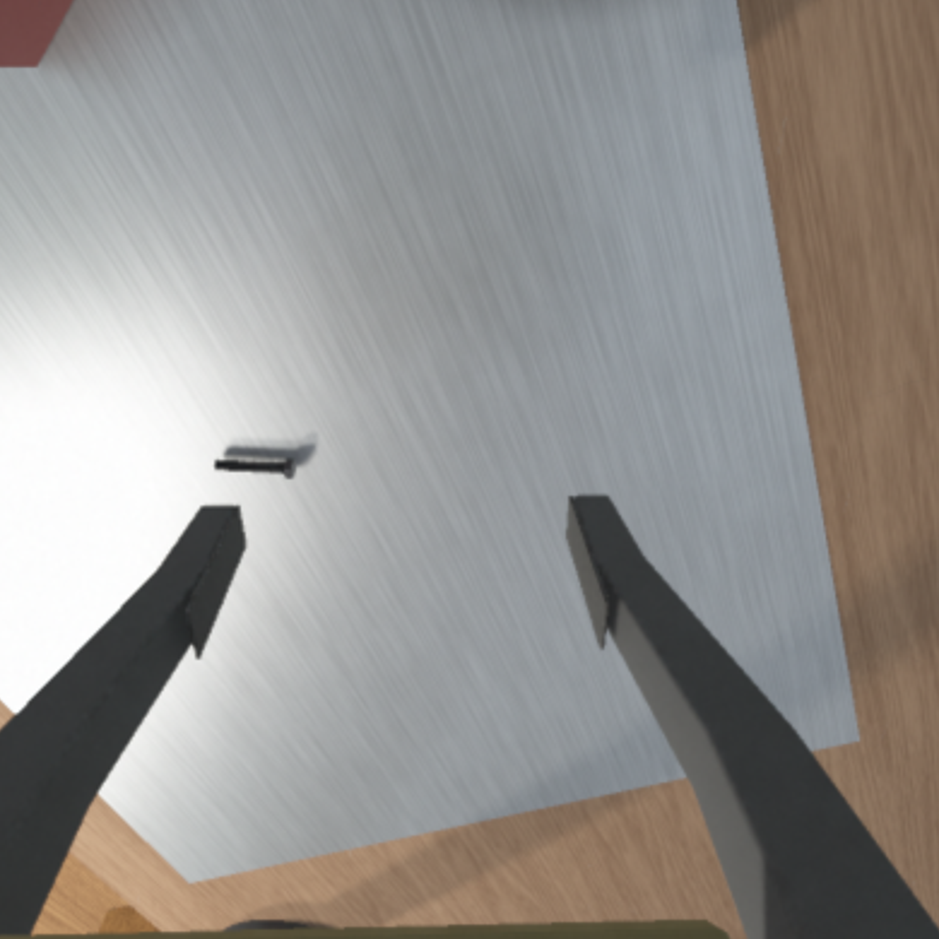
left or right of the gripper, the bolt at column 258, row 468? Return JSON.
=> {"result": "left"}
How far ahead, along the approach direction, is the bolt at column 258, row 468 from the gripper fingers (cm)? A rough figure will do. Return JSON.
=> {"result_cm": 9}
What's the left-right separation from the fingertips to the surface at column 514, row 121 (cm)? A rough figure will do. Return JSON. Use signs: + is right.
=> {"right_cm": 3}
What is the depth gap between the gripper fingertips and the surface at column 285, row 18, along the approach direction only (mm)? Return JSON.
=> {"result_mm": 85}
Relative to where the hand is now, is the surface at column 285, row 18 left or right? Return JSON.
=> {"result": "left"}
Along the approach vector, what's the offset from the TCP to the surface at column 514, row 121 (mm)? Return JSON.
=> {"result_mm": 84}
